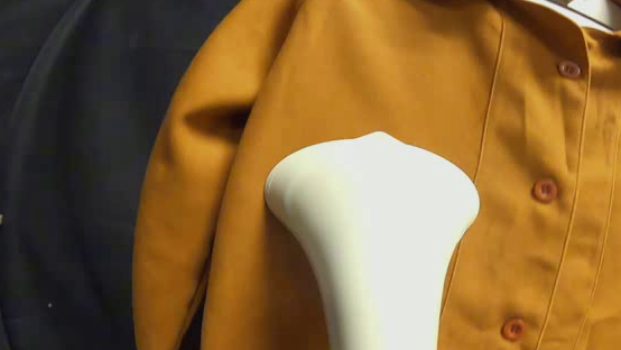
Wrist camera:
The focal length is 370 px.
sensor-to-smooth white plastic garment steamer at (x=374, y=298) distance	4.2 in.
closer one (the point at (x=426, y=34), the point at (x=578, y=286))	The point at (x=578, y=286).
depth at the point at (x=427, y=117)	8.3 in.
the point at (x=177, y=289) observed depth	8.4 in.
distance from camera to the point at (x=259, y=209)	8.2 in.
